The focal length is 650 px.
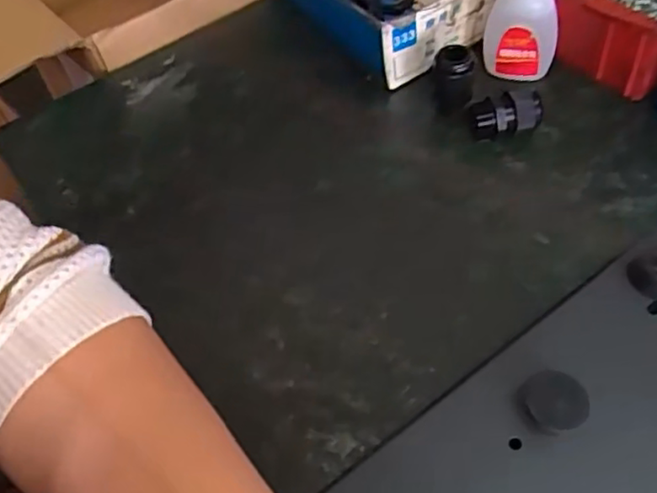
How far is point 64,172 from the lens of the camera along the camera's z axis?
422 mm

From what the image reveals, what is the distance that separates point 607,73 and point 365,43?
157mm

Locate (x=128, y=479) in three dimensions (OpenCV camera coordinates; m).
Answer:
(-0.070, 0.081, 0.232)

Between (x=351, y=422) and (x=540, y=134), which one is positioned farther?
(x=540, y=134)

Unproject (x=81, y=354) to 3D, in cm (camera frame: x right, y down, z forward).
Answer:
(-9.3, 4.0, 25.1)

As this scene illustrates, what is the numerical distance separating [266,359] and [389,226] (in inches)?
3.96

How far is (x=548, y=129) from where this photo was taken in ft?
1.31

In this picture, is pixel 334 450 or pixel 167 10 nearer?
pixel 334 450

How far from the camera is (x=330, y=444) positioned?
301 mm

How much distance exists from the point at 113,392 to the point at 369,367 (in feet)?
0.41

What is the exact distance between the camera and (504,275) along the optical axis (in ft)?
1.12

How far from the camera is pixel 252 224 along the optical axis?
381mm

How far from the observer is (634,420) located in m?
0.28

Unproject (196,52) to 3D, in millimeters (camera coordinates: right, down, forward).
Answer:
(-95, -140, 479)

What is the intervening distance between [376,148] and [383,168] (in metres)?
0.02

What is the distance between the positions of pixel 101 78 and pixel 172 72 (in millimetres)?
52

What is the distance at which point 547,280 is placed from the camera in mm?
338

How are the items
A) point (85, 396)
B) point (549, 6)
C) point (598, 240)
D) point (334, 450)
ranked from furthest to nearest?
point (549, 6) → point (598, 240) → point (334, 450) → point (85, 396)

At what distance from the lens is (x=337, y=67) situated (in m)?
0.45

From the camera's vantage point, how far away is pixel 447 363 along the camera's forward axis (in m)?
0.32

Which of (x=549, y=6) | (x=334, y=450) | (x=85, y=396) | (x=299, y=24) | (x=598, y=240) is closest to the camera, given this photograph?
(x=85, y=396)

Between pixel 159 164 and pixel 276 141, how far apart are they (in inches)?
2.94
